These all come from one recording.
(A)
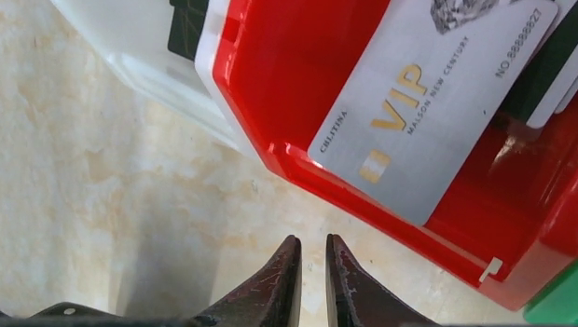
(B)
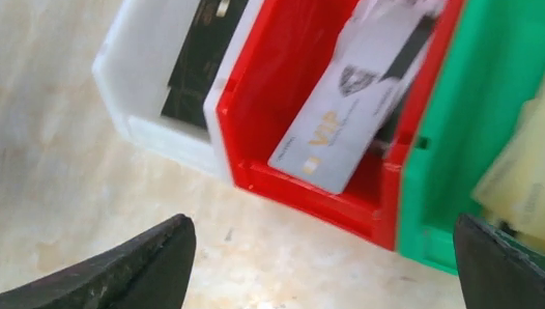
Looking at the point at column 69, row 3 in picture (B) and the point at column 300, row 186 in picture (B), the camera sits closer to the point at column 300, row 186 in picture (B).
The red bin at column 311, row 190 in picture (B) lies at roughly 27 centimeters from the camera.
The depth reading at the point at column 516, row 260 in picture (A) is 11 centimeters.
